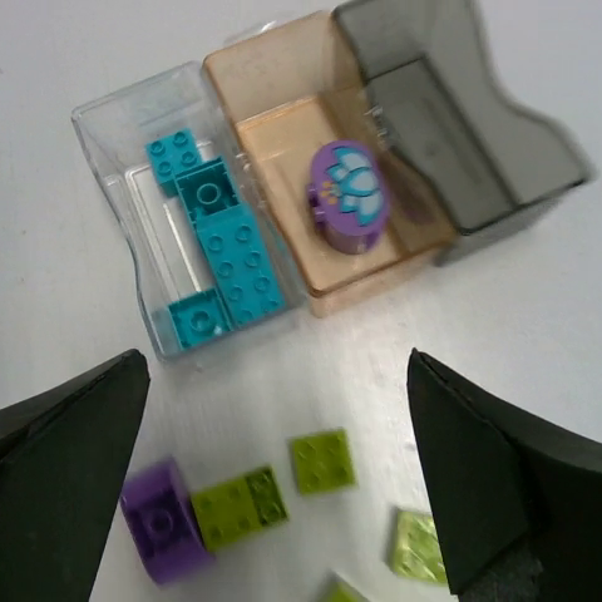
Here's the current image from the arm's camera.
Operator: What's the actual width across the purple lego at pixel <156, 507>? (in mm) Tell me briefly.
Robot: The real-world width of the purple lego at pixel <156, 507> is close to 35mm.
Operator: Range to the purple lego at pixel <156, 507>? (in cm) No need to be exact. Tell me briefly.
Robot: The purple lego at pixel <156, 507> sits 27cm from the camera.
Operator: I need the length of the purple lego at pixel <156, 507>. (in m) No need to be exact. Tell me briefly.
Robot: Tip to tip, the purple lego at pixel <156, 507> measures about 0.06m.
